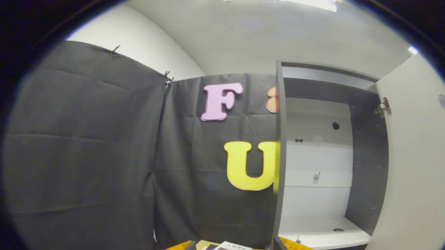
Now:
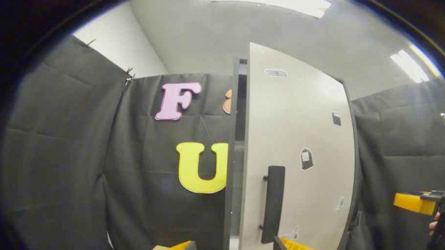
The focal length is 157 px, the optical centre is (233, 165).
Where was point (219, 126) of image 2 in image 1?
[264, 125]
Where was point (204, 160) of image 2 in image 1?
[251, 158]
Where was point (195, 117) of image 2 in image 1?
[241, 117]
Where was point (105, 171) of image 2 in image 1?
[154, 170]
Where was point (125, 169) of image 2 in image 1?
[174, 168]
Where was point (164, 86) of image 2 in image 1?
[206, 87]
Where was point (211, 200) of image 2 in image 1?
[259, 197]
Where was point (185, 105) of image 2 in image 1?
[229, 105]
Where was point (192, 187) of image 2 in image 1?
[240, 184]
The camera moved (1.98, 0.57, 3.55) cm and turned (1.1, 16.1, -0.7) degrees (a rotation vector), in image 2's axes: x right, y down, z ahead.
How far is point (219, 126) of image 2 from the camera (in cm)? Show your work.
Match in image 1: (264, 125)
Lens distortion: too large to triangulate
Depth ≈ 99.4 cm
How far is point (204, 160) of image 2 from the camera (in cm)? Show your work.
Match in image 1: (251, 158)
Lens distortion: small
With the camera's turn undone = (251, 158) rotated by (-1.1, -16.1, 0.7) degrees = (207, 161)
Shift in x = 207 - 204 = 3 px, too small to triangulate
Depth ≈ 96.4 cm
